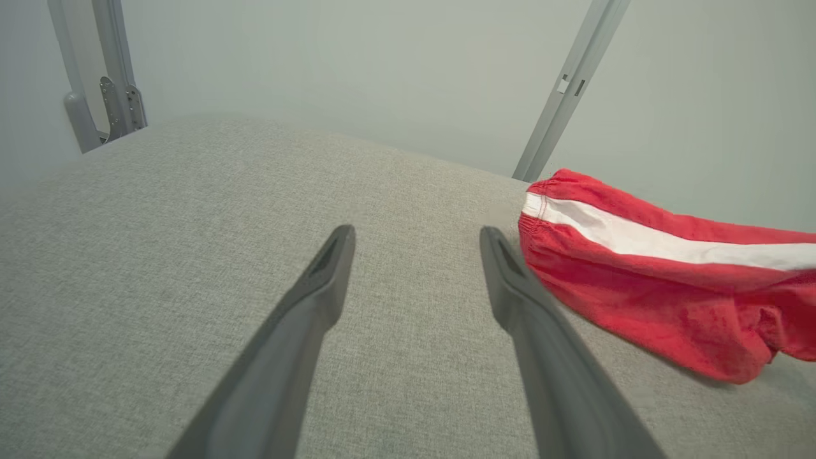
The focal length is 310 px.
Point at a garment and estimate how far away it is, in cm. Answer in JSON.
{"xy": [695, 285], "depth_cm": 22.3}
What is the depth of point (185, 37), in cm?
67.7
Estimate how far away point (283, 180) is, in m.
0.313
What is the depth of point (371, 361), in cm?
18.8
